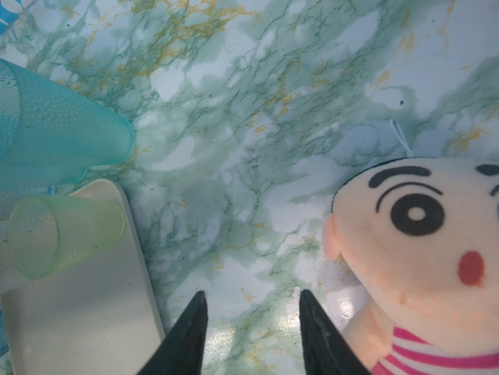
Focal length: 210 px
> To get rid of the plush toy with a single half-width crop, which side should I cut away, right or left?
right
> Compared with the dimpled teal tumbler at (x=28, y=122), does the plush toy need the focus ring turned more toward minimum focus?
yes
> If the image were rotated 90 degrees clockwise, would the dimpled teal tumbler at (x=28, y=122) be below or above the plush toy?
above
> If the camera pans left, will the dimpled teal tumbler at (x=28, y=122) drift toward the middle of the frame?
yes
